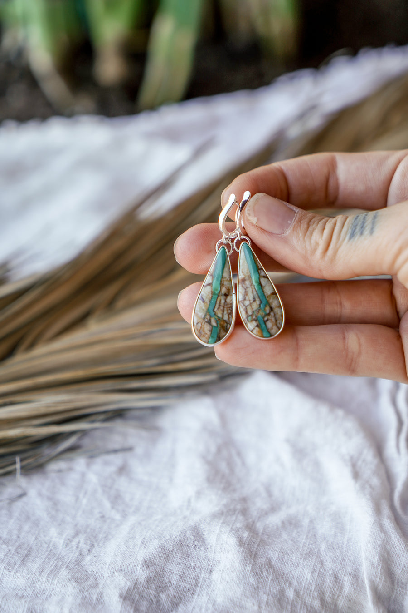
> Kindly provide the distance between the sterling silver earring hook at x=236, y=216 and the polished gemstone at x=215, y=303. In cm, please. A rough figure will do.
~3 cm
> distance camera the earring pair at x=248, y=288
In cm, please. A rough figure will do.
~20 cm
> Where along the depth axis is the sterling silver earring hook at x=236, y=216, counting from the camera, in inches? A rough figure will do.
~8 in
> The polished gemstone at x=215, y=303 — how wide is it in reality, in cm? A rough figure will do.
~1 cm
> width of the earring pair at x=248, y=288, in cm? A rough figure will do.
~2 cm
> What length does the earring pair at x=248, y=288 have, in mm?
~44 mm
